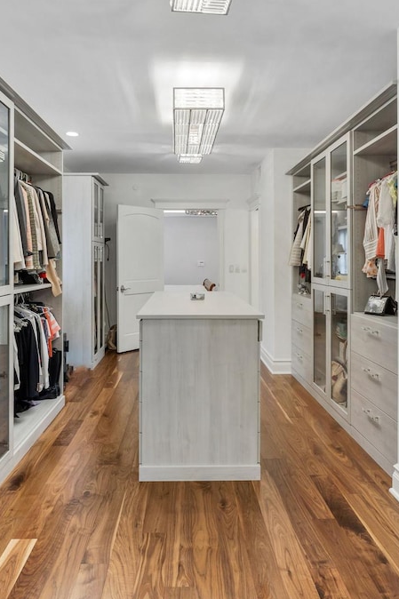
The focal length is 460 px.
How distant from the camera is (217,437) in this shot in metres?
2.61

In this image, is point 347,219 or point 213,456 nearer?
point 213,456

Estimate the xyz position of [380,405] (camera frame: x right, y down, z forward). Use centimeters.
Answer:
(106, 61, 278)

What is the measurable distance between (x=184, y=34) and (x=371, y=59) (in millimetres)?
1205

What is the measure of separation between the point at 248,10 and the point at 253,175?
4.13 metres

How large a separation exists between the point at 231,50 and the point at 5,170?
150cm

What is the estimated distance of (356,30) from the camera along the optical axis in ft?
7.76

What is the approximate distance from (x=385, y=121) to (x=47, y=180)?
8.46 ft

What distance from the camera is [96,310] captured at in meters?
5.56

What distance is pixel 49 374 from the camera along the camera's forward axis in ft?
12.0

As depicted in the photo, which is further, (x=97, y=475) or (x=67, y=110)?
(x=67, y=110)

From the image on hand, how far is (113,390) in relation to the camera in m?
4.39

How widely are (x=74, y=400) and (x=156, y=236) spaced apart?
2961 millimetres

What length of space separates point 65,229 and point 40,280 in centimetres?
182

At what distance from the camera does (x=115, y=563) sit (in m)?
1.94

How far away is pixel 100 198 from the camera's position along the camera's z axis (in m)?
5.81

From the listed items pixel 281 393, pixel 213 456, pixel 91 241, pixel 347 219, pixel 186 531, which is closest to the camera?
pixel 186 531

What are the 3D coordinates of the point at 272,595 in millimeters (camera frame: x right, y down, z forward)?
(260, 1048, 1763)

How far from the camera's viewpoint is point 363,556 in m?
1.98

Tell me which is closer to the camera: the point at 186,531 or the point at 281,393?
the point at 186,531

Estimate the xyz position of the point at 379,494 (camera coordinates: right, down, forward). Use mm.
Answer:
(918, 986, 2470)

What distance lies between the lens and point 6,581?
5.97 ft

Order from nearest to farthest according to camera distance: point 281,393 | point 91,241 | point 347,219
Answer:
1. point 347,219
2. point 281,393
3. point 91,241
